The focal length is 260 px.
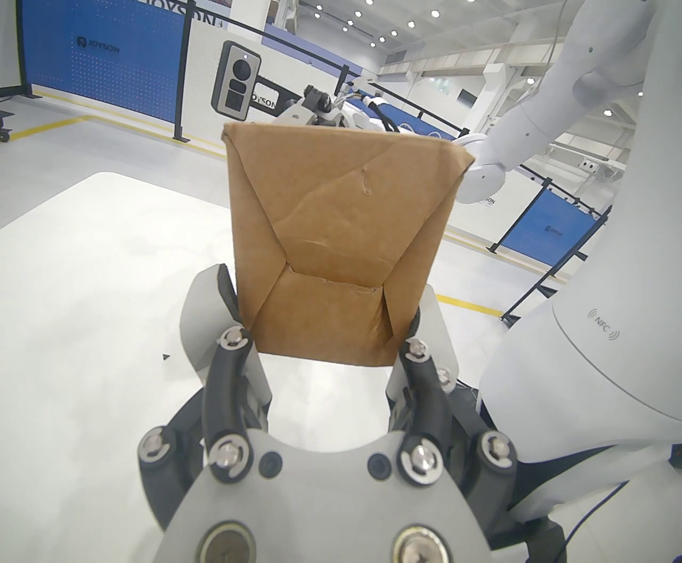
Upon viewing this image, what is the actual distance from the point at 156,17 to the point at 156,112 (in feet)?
2.581

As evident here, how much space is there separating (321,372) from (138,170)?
2.236m

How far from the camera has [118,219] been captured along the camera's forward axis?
434mm

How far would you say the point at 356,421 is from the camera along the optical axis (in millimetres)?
330

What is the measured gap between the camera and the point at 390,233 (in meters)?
0.088

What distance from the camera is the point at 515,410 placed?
0.349m

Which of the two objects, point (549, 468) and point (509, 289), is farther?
point (509, 289)

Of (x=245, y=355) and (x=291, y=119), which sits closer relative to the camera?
(x=245, y=355)

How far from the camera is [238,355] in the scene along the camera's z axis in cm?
8.2

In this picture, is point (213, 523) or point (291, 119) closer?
point (213, 523)

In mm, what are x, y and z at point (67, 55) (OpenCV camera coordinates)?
(-2406, -2146, 2022)

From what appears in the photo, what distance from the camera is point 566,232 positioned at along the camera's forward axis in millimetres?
3558

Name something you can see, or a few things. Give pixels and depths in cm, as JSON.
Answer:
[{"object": "carton", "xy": [341, 214], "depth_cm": 8.6}]

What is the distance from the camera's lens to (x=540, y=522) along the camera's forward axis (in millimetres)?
546

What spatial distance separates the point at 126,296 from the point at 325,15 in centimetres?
708.9

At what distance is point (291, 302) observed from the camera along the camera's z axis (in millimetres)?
100

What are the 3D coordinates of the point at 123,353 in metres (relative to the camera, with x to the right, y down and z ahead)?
(-0.226, 0.074, 0.275)

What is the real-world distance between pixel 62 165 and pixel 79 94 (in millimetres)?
1496
